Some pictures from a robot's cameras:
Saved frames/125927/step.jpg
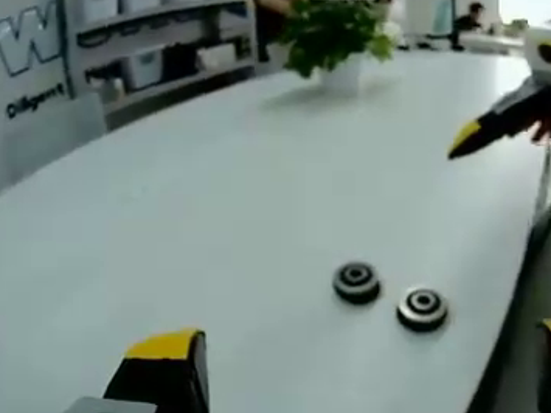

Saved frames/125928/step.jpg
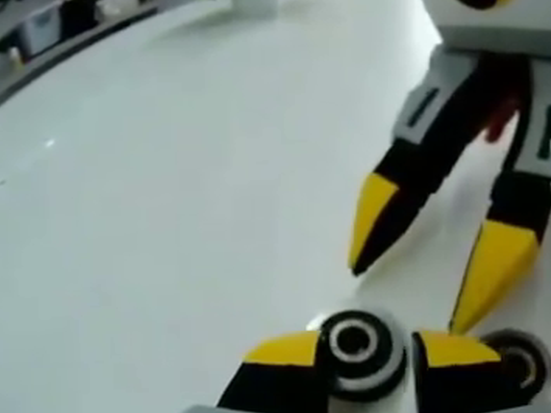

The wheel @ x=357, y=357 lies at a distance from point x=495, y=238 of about 7.0cm.
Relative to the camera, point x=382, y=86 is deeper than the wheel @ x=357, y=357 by 20.1cm.
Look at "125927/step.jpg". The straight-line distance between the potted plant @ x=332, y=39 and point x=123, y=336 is 83.3cm.
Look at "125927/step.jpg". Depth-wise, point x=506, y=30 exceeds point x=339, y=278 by 280.6cm.
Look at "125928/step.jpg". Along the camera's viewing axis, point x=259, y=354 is 9.5cm out.
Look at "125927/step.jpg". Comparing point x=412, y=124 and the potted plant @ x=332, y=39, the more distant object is the potted plant @ x=332, y=39.
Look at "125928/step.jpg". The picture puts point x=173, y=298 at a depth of 17.7cm.
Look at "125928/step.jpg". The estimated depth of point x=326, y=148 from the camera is 25.1cm.
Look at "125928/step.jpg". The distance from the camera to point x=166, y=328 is 16.4cm.
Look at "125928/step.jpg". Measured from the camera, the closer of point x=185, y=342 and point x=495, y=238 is point x=495, y=238.
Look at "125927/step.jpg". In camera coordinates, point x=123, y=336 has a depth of 30.9cm.
